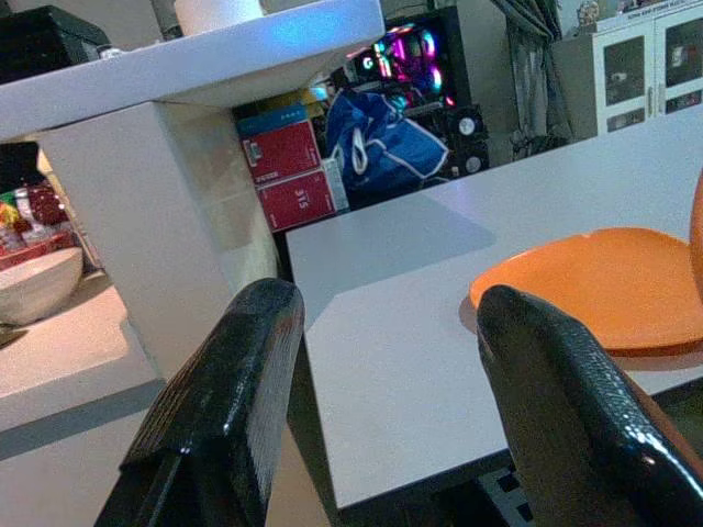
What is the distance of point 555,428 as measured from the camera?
69mm

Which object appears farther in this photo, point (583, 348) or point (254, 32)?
point (254, 32)

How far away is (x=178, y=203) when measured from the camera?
358mm

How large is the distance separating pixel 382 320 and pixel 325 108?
74.7 cm

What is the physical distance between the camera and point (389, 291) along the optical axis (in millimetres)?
552

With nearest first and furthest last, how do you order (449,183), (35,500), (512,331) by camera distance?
(512,331), (35,500), (449,183)

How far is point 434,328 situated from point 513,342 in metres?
0.373

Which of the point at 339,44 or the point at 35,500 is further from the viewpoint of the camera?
the point at 35,500

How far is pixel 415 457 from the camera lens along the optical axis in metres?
0.308

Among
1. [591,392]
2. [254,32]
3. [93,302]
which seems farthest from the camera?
[93,302]

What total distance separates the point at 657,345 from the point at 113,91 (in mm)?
445

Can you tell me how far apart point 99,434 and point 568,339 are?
495 millimetres

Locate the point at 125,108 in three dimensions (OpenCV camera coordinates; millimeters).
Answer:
(-172, -115, 332)

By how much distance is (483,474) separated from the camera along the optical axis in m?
0.288

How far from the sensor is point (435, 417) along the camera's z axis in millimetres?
337

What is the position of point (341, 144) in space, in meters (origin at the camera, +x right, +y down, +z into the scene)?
(-0.033, -0.267, 1.011)

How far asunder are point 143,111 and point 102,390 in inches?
10.05

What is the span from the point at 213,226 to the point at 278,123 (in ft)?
1.880

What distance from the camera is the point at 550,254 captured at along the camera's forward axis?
49.2cm

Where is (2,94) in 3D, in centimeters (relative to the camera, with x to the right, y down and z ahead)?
(-24.2, -11.5, 30.5)

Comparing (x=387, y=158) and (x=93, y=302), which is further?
(x=387, y=158)

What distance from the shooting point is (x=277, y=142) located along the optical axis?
936 millimetres

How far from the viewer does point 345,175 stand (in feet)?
3.337
